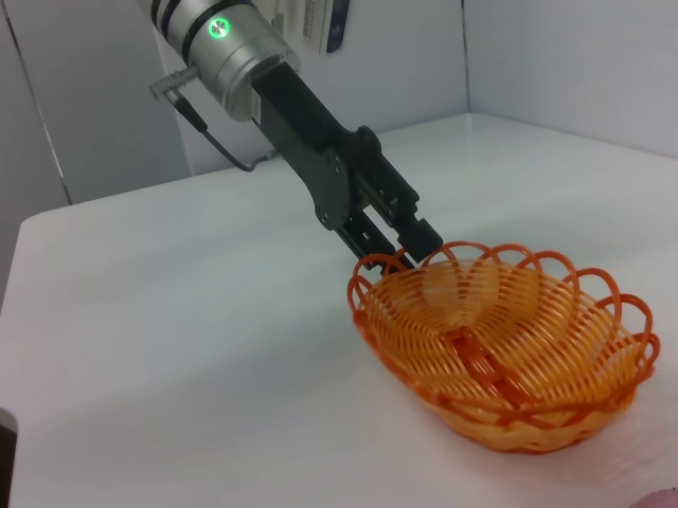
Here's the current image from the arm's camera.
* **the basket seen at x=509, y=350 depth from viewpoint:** 0.335 m
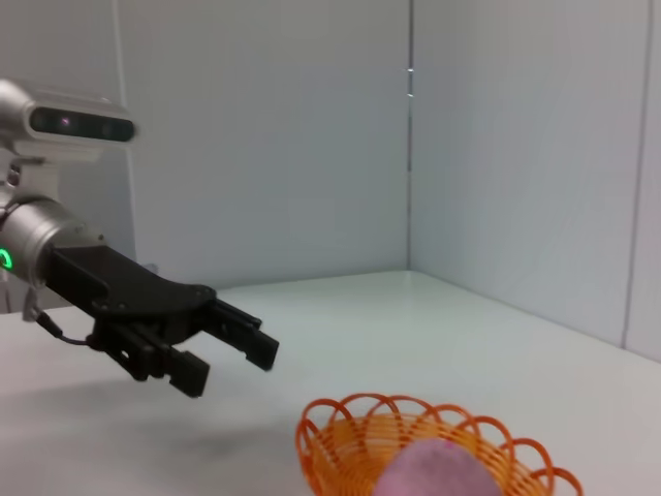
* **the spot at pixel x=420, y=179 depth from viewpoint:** 0.923 m
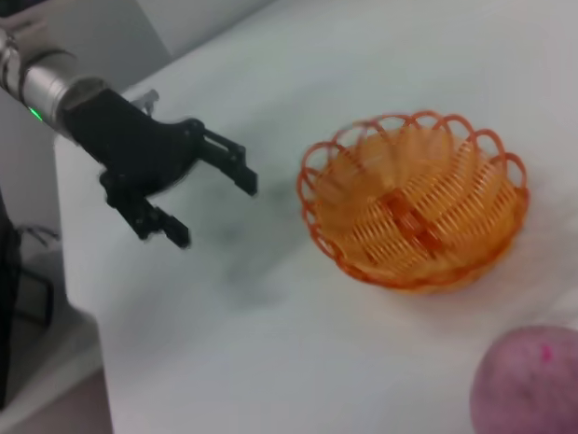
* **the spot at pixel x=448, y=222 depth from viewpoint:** 0.356 m
